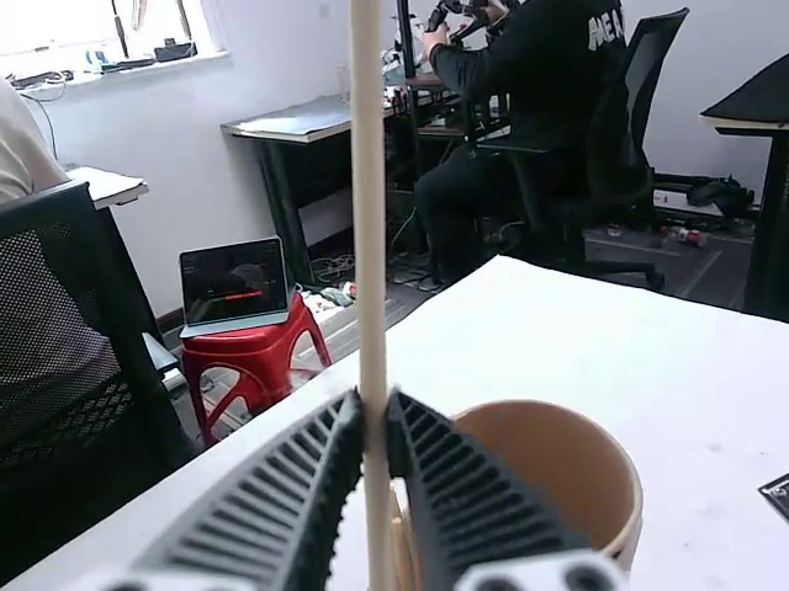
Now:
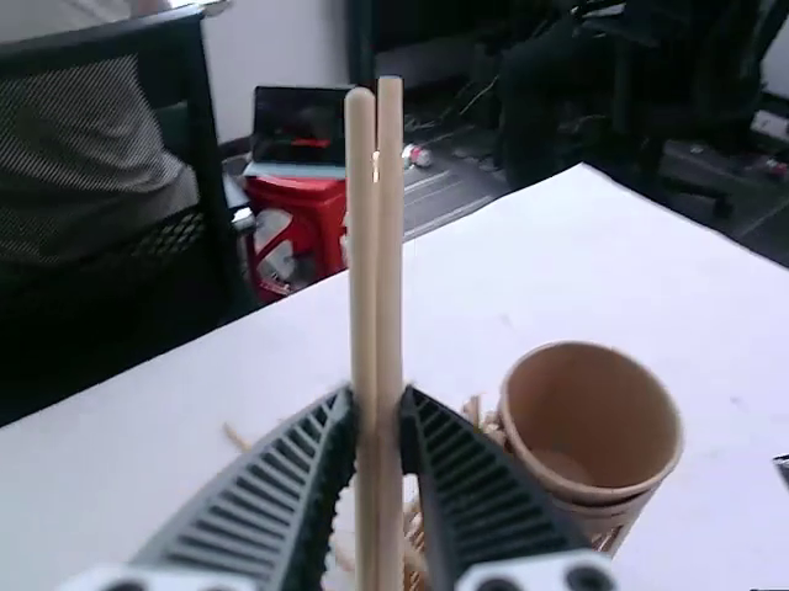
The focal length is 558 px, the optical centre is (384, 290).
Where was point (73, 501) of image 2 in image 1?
out of view
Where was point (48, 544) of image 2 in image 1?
out of view
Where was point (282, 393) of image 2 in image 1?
hidden
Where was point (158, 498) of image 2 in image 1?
out of view
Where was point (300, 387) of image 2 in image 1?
hidden
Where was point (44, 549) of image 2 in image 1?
out of view
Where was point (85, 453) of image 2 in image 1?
out of view
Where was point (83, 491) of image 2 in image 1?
out of view
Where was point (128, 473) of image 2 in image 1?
out of view
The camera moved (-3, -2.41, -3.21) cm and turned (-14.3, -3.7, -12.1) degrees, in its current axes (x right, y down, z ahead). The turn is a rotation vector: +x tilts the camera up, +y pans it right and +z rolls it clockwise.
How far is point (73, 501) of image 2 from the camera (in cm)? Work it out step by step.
In image 1: out of view, so can't triangulate
Depth ≈ 40.7 cm
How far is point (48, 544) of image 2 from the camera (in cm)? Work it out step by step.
In image 1: out of view, so can't triangulate
Depth ≈ 38.7 cm
